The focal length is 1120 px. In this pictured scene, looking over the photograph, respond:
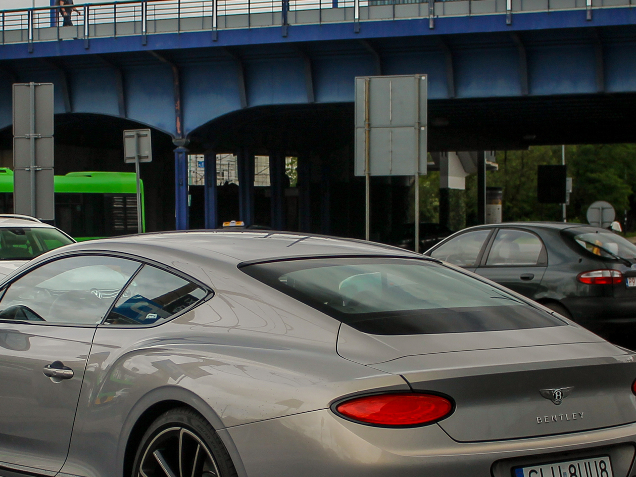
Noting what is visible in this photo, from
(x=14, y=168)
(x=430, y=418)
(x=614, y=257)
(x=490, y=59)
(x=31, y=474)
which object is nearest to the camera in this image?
(x=430, y=418)

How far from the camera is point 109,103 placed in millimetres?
36323

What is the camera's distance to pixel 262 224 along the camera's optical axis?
182 feet

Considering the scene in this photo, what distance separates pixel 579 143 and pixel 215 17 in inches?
954

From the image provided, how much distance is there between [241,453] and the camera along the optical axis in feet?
12.5

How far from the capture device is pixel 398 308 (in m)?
4.35

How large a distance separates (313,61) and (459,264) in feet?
70.0

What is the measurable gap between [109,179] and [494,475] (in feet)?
88.5

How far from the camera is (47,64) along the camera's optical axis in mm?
36046

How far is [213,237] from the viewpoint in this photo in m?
5.00

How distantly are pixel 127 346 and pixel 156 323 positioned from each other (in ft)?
0.51

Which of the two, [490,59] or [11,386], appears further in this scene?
[490,59]

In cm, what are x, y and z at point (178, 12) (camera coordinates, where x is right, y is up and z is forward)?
(-415, 669, 3341)

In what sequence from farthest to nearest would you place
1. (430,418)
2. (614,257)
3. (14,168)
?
1. (14,168)
2. (614,257)
3. (430,418)

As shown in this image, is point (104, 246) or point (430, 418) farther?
point (104, 246)

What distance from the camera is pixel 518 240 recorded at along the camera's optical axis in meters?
12.6

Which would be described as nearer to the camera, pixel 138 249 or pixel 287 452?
pixel 287 452

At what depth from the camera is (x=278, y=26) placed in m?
32.5

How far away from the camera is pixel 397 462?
361 cm

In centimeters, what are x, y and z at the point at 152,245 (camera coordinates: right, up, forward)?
(-72, -3, 483)

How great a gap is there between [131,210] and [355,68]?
7.83 m

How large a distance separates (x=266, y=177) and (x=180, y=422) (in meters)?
76.4

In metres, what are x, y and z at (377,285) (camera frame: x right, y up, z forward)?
(0.24, -0.19, 4.58)
